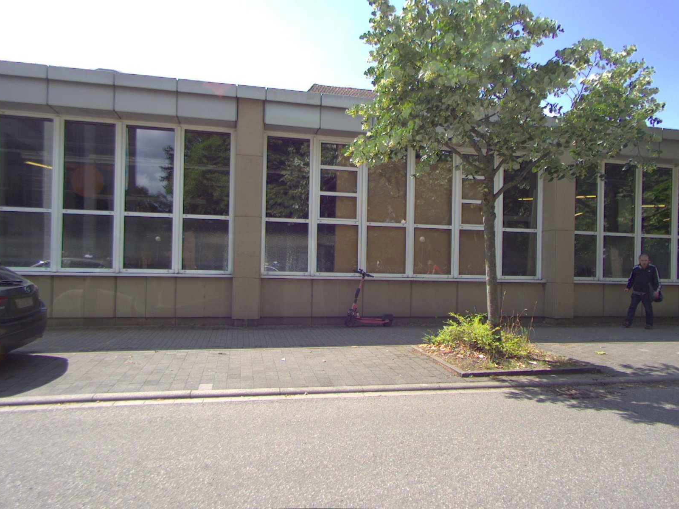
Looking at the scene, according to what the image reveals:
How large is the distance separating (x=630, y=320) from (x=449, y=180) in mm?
5480

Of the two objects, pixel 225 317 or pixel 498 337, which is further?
pixel 225 317

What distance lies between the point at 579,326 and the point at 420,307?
355 centimetres

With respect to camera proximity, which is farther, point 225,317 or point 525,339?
point 225,317

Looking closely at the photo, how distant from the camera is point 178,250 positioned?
888cm

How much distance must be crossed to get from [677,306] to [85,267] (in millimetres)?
14776

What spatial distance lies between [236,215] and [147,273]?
2173 millimetres

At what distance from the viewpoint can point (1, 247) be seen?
29.6 ft

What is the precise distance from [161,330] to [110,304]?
1.48m

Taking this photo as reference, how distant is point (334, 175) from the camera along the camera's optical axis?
9.70 metres

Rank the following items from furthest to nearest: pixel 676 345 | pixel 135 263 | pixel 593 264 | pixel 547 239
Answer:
pixel 593 264, pixel 547 239, pixel 135 263, pixel 676 345

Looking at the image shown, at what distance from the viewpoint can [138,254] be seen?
952 cm

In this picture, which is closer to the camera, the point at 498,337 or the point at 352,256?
the point at 498,337

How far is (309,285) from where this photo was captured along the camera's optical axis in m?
9.31

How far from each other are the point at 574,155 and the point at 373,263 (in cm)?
455

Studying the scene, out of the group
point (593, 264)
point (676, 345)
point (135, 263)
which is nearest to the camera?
point (676, 345)

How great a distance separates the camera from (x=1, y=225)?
32.1 feet

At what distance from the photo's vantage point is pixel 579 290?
11.0m

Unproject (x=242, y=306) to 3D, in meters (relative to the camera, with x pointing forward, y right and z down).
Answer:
(8.59, -2.02, 1.03)

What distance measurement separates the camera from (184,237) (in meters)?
8.92

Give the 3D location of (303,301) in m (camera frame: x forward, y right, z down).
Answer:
(9.28, -0.80, 1.00)

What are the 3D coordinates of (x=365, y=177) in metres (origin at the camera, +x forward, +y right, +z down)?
(9.87, 0.61, -1.73)

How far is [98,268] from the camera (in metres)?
8.37
